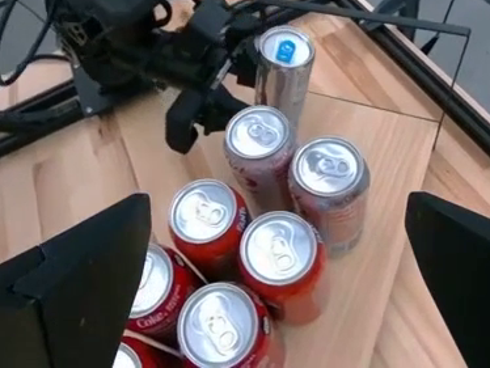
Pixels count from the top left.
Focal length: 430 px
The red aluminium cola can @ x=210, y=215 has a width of 5.7 cm.
